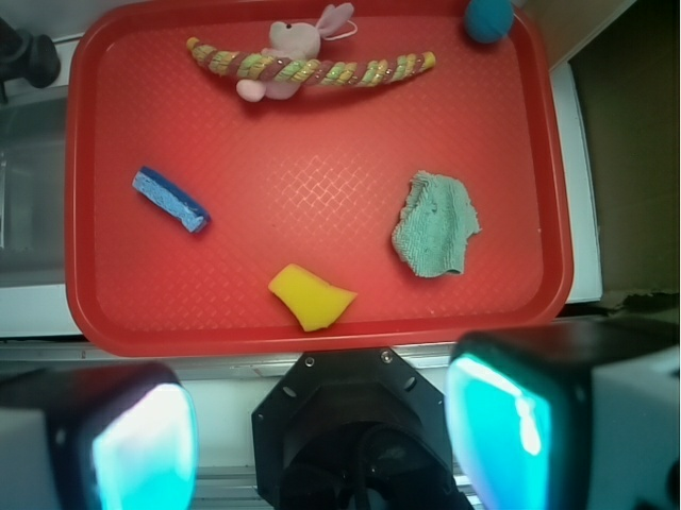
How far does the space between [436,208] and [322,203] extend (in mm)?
89

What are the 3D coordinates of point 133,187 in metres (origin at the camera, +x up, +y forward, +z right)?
(0.059, 0.281, -0.155)

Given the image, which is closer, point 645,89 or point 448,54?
point 645,89

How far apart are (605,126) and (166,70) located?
0.375m

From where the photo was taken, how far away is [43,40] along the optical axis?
0.875 ft

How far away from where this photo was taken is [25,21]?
10.38 inches

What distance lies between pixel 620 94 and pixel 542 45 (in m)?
0.080

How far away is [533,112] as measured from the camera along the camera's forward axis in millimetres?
293

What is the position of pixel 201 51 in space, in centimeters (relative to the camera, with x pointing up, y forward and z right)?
(16.1, 26.1, -9.4)

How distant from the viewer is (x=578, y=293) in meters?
0.290

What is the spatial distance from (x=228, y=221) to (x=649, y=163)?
12.86 inches

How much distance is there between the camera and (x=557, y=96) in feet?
0.980

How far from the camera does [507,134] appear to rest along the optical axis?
0.966 feet

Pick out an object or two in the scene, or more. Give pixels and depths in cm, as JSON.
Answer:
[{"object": "blue sponge", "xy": [171, 200], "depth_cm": 26.7}, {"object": "tray", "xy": [97, 308], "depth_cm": 27.3}]

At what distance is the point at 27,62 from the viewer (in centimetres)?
26.0

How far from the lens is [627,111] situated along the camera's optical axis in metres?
0.252
